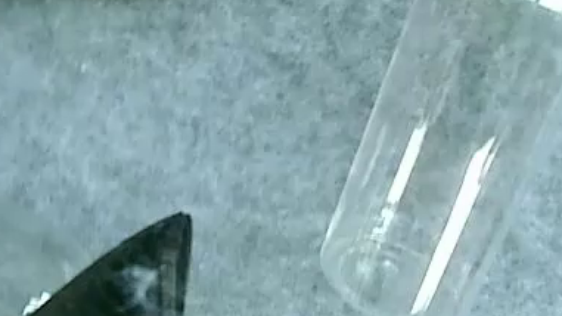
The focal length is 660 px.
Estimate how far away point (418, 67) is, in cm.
17.9
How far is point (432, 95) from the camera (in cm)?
18.1
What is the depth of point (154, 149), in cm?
18.8
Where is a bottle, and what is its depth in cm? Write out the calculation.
Pixel: (497, 28)
Opposite edges: (391, 60), (542, 125)
Size in pixels = sqrt((542 - 391)**2 + (125 - 60)**2) = 164 px
Physical size ~ 4.6 cm
Distance from the camera = focal length * physical size / size in pixels = 660 * 4.6 / 164 = 18.5 cm
